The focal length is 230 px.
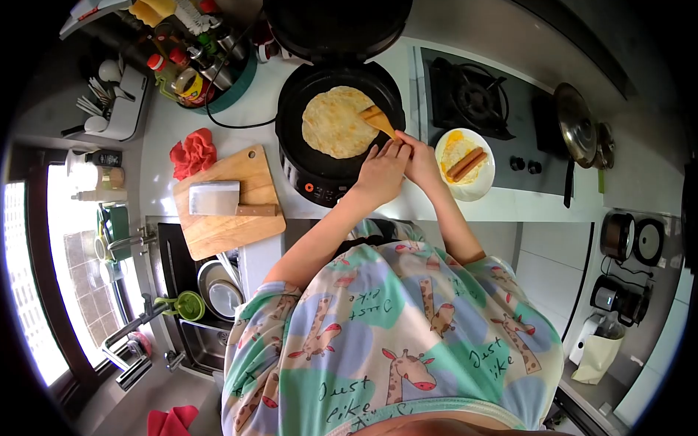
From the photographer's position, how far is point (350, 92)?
519 millimetres

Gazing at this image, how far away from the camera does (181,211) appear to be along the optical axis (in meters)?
0.570

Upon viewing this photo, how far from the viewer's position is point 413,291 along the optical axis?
25.7cm

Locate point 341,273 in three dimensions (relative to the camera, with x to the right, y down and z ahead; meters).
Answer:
(-0.011, 0.078, 0.315)

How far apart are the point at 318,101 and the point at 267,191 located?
0.879 feet

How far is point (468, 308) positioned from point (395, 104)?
0.486 m

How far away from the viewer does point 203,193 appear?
0.562 metres

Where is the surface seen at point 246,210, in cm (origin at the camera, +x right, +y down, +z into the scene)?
(-27.1, -1.9, 56.2)

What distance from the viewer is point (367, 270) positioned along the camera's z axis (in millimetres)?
317

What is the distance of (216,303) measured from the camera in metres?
0.723

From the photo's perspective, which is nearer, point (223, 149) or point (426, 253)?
point (426, 253)

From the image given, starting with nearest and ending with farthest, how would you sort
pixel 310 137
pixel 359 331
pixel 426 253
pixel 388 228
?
pixel 359 331
pixel 426 253
pixel 388 228
pixel 310 137

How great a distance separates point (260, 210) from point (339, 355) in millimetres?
455

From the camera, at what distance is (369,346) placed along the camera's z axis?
0.664 feet

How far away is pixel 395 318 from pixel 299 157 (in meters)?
0.431

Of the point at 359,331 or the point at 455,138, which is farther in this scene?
the point at 455,138

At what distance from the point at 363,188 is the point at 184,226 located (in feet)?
1.904

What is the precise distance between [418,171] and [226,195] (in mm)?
489

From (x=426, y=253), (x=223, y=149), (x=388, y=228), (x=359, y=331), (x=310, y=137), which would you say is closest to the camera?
(x=359, y=331)

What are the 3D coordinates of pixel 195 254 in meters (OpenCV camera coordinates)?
(-0.482, 0.116, 0.593)

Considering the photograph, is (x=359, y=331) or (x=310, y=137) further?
(x=310, y=137)

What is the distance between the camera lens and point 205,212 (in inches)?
22.63

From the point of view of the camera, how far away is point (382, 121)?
0.501m
